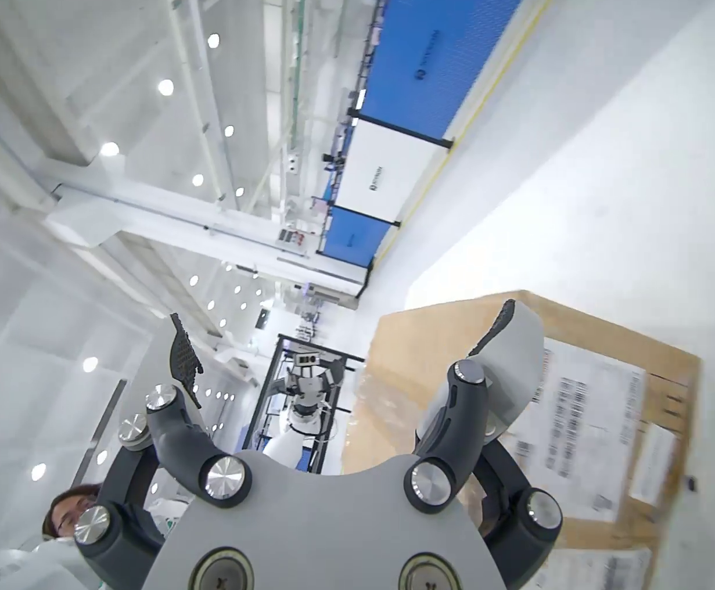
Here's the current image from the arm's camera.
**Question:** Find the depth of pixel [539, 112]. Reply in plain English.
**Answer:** Pixel [539, 112] sits about 1.59m away.

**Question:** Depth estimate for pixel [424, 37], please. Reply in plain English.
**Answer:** About 2.22m.

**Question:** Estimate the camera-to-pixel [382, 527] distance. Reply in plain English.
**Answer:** Close to 0.05m.

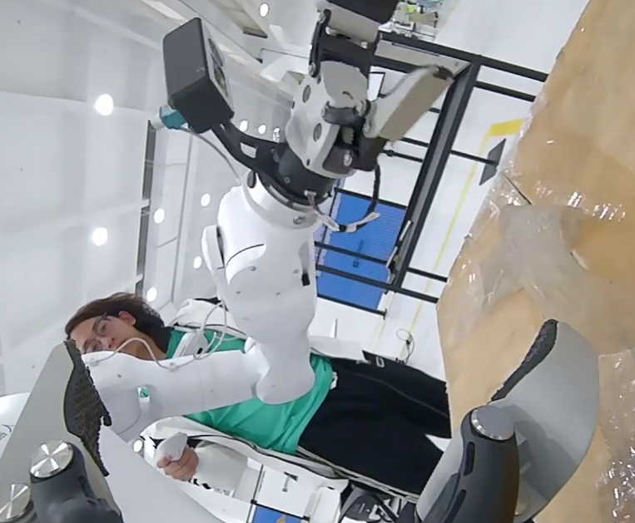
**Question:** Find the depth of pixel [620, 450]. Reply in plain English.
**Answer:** Pixel [620, 450] sits about 0.12m away.

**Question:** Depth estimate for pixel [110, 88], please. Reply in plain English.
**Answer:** About 4.15m.

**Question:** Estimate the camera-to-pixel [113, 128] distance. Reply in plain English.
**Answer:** Close to 4.28m.

